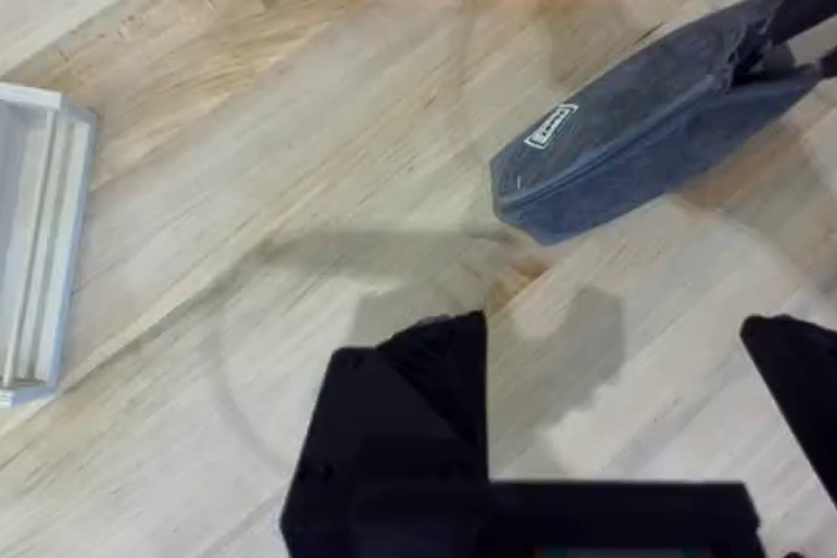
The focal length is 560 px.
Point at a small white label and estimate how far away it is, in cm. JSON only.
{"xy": [540, 138], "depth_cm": 36.4}
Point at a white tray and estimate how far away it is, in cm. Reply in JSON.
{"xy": [47, 129], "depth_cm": 33.9}
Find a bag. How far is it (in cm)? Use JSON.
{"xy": [670, 110], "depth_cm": 32.8}
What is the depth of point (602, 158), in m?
0.335
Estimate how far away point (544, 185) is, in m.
0.342
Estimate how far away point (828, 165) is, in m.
0.444
